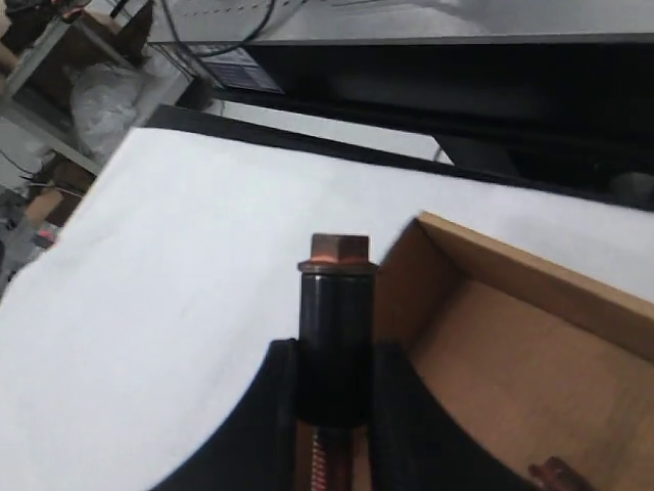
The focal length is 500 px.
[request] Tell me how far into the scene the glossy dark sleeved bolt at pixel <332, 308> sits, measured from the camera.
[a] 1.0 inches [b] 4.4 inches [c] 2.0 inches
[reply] b
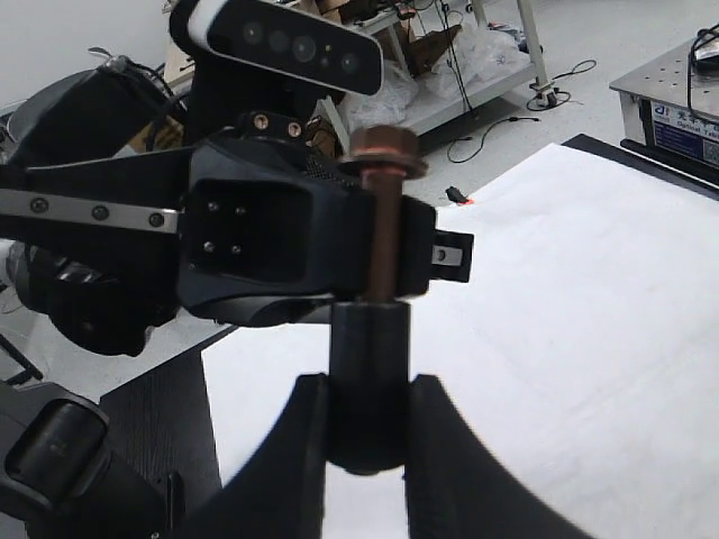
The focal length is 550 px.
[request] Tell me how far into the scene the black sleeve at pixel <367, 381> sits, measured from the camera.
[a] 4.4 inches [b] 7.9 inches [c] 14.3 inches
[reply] a
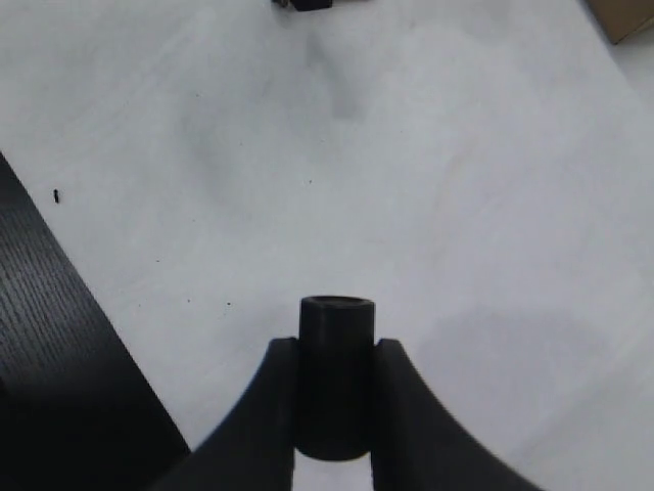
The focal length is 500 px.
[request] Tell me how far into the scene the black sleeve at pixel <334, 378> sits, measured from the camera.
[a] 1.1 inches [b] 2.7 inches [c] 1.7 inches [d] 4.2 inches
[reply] d
